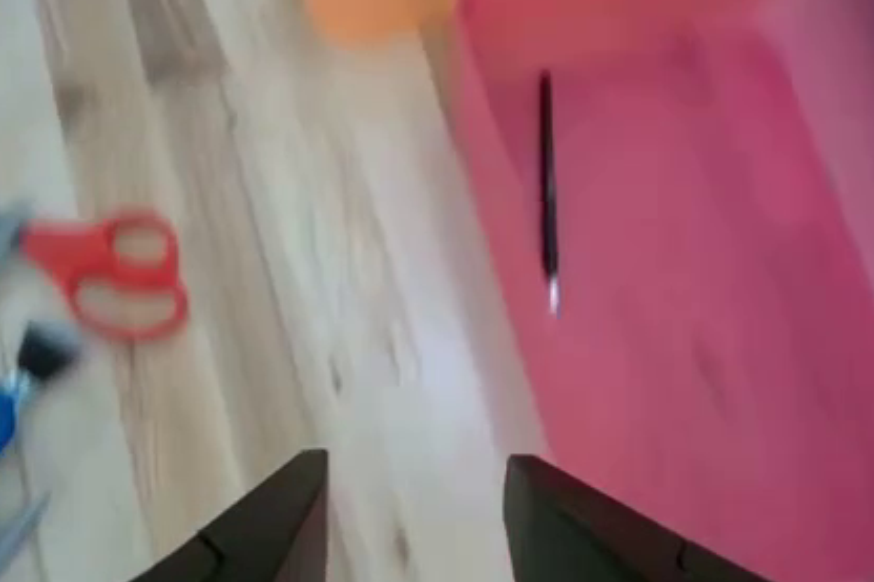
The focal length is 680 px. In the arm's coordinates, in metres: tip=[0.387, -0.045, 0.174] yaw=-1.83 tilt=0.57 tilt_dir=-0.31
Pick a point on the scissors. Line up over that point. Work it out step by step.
Scissors: pixel (114, 267)
Spot straight below the gripper: (366, 498)
Offset right in the image ≈ -0.112 m
Offset up in the image ≈ 0.099 m
Image right, in the arm's axes = (cos(yaw), sin(yaw)) = (cos(-1.83), sin(-1.83)) = (-0.256, -0.967)
Image up, in the arm's axes = (-sin(yaw), cos(yaw)) = (0.967, -0.256)
Move = offset right * image right + offset up * image up = -0.112 * (-0.256, -0.967) + 0.099 * (0.967, -0.256) = (0.124, 0.083) m
Target = tip + move = (0.387, -0.045) + (0.124, 0.083) = (0.511, 0.038) m
Distance to move = sqrt(0.124^2 + 0.083^2) = 0.149 m
Lined up to begin with (within 0.02 m)? 0.149 >= 0.02, so no
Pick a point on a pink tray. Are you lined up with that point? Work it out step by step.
Pink tray: pixel (776, 406)
Spot straight below the gripper: (366, 498)
Offset right in the image ≈ 0.184 m
Offset up in the image ≈ 0.041 m
Image right, in the arm's axes = (cos(yaw), sin(yaw)) = (cos(-1.83), sin(-1.83)) = (-0.256, -0.967)
Image up, in the arm's axes = (-sin(yaw), cos(yaw)) = (0.967, -0.256)
Move = offset right * image right + offset up * image up = 0.184 * (-0.256, -0.967) + 0.041 * (0.967, -0.256) = (-0.007, -0.188) m
Target = tip + move = (0.387, -0.045) + (-0.007, -0.188) = (0.380, -0.233) m
Distance to move = sqrt((-0.007)^2 + (-0.188)^2) = 0.188 m
Lined up (within 0.02 m)? 0.188 >= 0.02, so no
